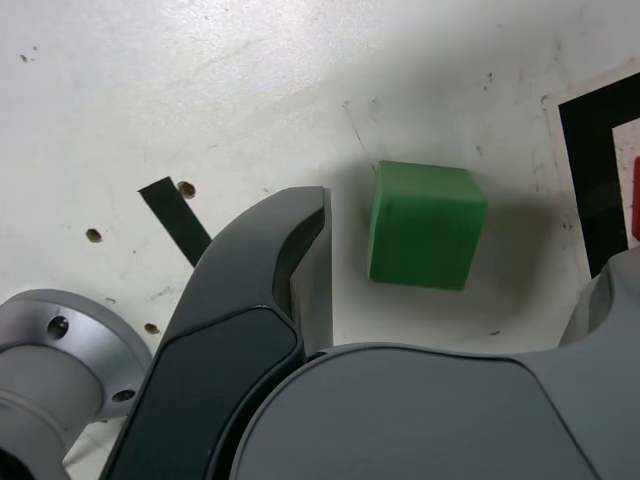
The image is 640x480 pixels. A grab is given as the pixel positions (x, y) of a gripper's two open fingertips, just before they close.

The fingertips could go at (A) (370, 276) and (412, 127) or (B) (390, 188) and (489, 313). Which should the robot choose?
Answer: A

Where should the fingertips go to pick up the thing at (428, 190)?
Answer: [[333, 214], [497, 224]]

